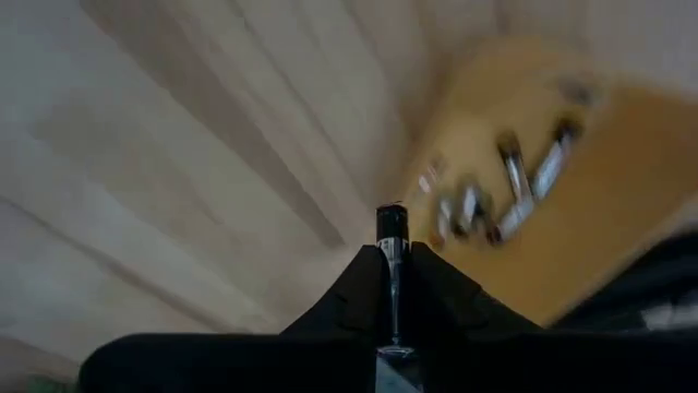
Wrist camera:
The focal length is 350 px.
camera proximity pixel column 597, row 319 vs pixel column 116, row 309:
pixel column 116, row 309
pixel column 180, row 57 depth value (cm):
14.4
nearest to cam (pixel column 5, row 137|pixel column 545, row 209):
pixel column 5, row 137
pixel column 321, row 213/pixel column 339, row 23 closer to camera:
pixel column 339, row 23
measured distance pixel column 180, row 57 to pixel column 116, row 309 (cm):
20.7
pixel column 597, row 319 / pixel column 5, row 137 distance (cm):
41.5
